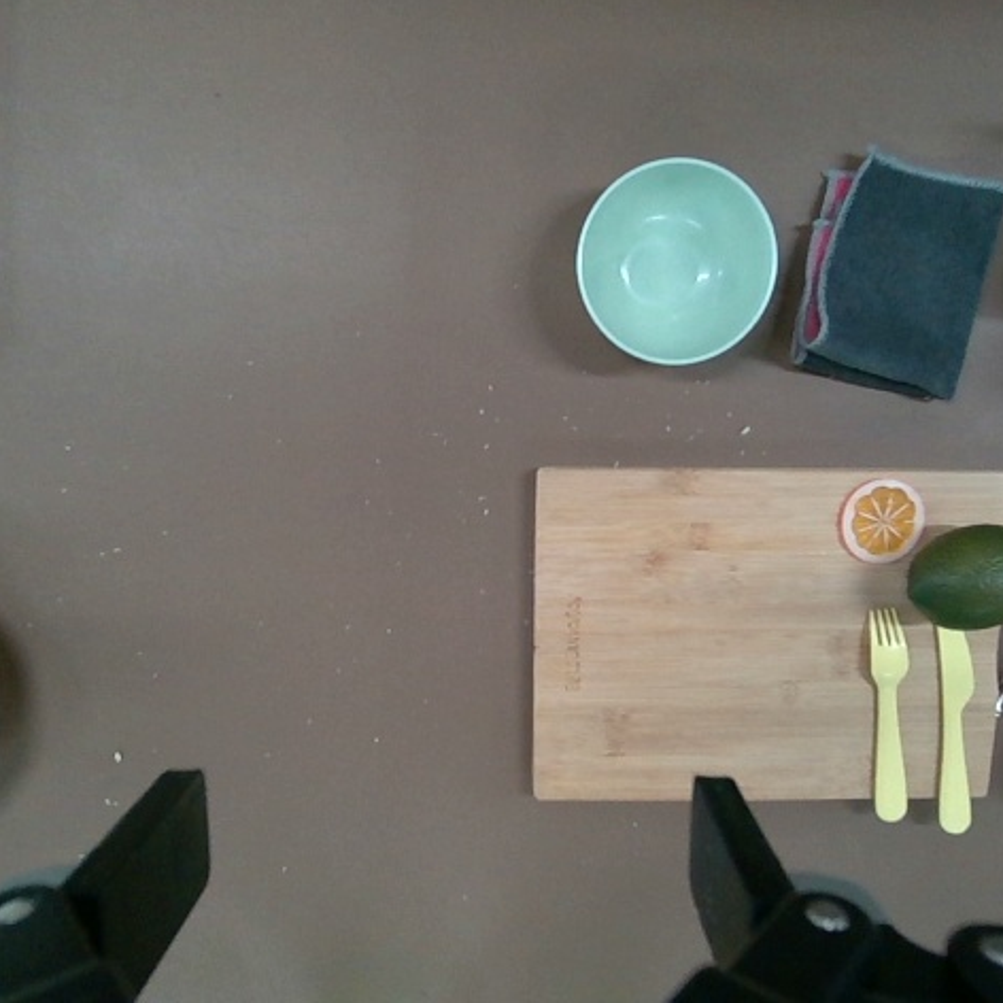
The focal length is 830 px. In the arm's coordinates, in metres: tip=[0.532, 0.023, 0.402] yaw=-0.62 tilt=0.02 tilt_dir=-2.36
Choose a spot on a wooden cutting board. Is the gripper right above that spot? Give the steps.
Wooden cutting board: pixel (702, 598)
Where the gripper would land: (491, 504)
Error right in the image: about 0.143 m
Error up in the image: about -0.065 m
Image right, in the arm's axes = (cos(yaw), sin(yaw)) = (cos(-0.62), sin(-0.62)) = (0.814, -0.581)
Image up, in the arm's axes = (-sin(yaw), cos(yaw)) = (0.581, 0.814)
Move = error right * image right + error up * image up = 0.143 * (0.814, -0.581) + (-0.065) * (0.581, 0.814) = (0.079, -0.136) m
New position = tip + move = (0.532, 0.023) + (0.079, -0.136) = (0.611, -0.113) m
Length of the move = sqrt(0.079^2 + (-0.136)^2) = 0.157 m
Lined up (within 0.02 m)? 0.157 >= 0.02, so no
